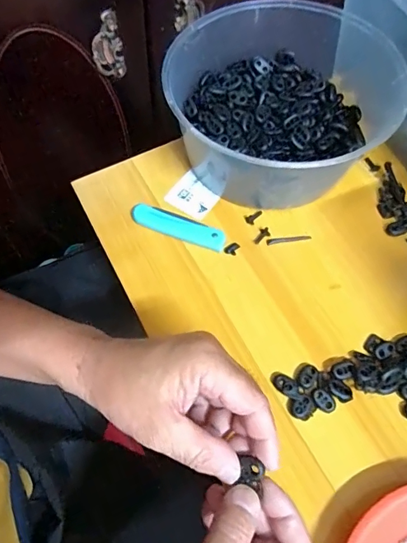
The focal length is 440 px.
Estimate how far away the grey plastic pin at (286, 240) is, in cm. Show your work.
Edges: (266, 242), (310, 236)
Actual span across the line of sight ~ 4.6 cm
Span in pixels = sqrt((310 - 266)**2 + (242 - 236)**2) = 44 px
Distance = focal length * actual span / span in pixels = 440 * 4.6 / 44 = 46.0 cm
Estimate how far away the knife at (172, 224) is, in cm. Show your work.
Edges: (131, 210), (225, 244)
Actual span across the line of sight ~ 10.3 cm
Span in pixels = sqrt((225 - 131)**2 + (244 - 210)**2) = 100 px
Distance = focal length * actual span / span in pixels = 440 * 10.3 / 100 = 45.3 cm
